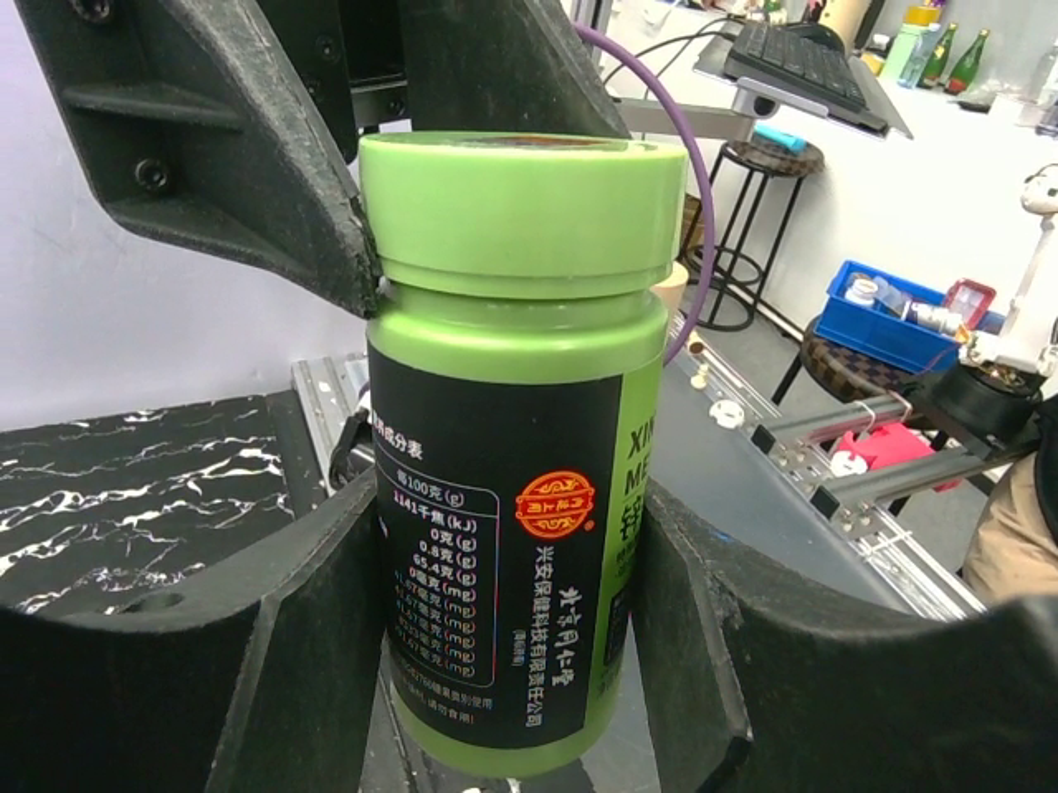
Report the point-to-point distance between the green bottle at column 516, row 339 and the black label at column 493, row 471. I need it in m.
Around 0.020 meters
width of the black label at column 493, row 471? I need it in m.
Around 0.036 meters
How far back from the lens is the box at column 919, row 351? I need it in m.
Around 1.138 meters
